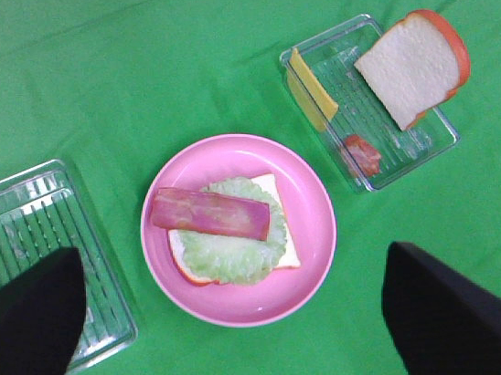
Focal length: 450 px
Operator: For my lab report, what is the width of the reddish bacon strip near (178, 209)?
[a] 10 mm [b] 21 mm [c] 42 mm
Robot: [c] 42 mm
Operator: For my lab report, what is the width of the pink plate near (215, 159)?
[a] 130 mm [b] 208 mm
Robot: [b] 208 mm
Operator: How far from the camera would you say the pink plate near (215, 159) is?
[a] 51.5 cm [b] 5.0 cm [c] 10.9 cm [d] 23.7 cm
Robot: [a] 51.5 cm
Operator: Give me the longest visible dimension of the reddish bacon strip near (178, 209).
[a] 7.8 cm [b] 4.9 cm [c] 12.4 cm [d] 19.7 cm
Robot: [c] 12.4 cm
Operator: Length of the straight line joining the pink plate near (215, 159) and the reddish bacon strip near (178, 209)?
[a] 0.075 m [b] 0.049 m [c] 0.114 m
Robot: [a] 0.075 m
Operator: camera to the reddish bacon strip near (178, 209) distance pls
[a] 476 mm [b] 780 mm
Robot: [a] 476 mm
